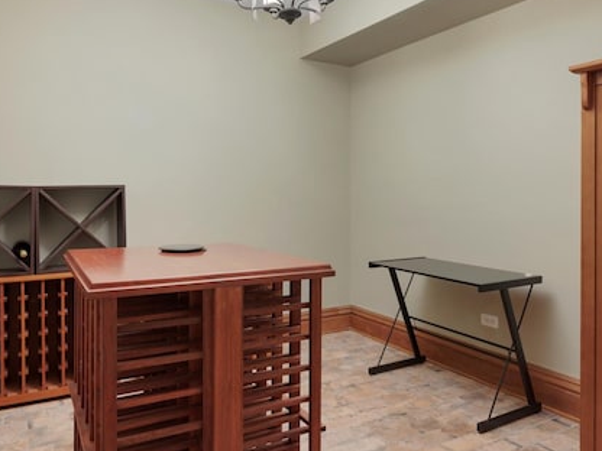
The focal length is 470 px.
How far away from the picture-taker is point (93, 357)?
52.8 inches

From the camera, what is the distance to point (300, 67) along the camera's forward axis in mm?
4352

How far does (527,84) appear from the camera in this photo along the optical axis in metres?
3.21

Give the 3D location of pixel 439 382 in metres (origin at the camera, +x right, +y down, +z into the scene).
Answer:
(0.94, 1.09, 3.50)

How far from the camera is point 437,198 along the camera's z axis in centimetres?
384

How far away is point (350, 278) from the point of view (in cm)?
472

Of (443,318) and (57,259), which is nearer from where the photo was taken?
(57,259)

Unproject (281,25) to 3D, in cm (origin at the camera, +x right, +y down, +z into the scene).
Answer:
(-18, -181, 421)

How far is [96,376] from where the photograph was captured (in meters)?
1.29

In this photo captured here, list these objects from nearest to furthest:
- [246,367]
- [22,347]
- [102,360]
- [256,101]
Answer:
[102,360] < [246,367] < [22,347] < [256,101]

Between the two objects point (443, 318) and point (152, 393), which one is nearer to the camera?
point (152, 393)

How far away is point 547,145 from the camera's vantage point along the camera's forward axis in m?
3.12

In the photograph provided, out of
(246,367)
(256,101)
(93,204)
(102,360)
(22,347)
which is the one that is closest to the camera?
(102,360)

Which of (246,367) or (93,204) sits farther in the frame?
(93,204)

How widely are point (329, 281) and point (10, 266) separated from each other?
9.09ft

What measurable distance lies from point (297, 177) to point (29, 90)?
2.32 m

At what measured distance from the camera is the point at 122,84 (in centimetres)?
343

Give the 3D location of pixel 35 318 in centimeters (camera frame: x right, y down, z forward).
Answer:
(-181, 64, 307)

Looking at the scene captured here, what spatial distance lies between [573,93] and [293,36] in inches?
91.6

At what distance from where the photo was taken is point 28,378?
301 centimetres

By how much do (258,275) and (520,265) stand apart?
2.44 m

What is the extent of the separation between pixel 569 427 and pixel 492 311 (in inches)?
31.6

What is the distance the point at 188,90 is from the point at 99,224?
51.1 inches
